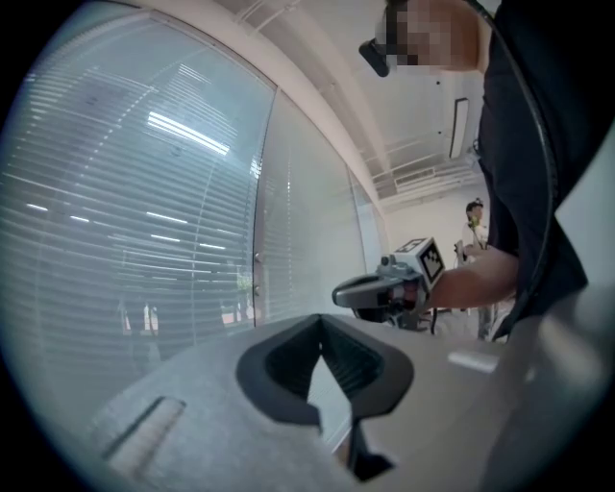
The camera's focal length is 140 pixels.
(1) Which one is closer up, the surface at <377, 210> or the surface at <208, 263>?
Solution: The surface at <208, 263>
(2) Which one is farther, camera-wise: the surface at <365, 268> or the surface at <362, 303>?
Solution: The surface at <365, 268>
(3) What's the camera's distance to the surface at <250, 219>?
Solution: Roughly 42 centimeters
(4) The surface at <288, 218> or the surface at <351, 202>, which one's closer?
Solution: The surface at <288, 218>
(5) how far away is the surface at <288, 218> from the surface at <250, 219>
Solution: Roughly 17 centimeters
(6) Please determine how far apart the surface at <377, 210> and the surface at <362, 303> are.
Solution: Roughly 252 centimeters
